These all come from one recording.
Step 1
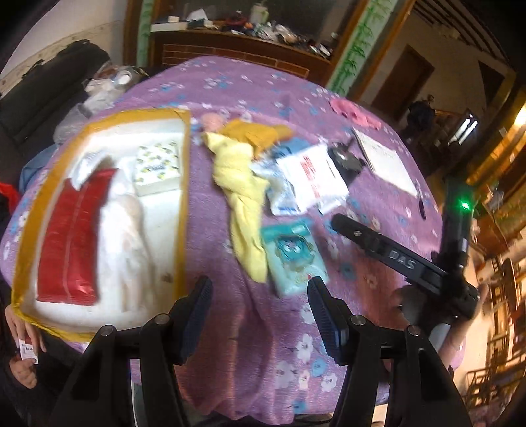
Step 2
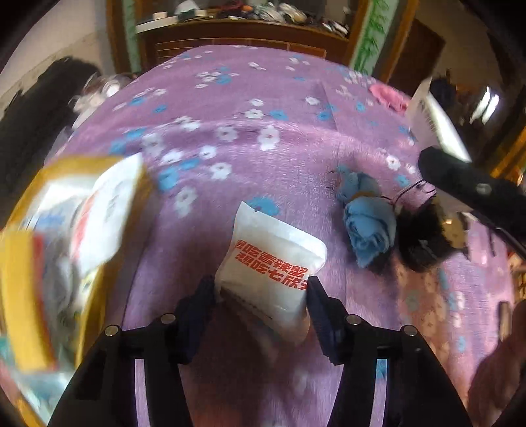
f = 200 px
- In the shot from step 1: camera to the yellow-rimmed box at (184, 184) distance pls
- 0.217 m
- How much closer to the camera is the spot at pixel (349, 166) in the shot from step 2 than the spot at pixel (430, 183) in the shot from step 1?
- 1.452 m
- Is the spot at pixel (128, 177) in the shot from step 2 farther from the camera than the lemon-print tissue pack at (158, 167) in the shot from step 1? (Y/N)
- N
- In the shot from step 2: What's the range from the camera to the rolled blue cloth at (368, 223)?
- 0.123 m
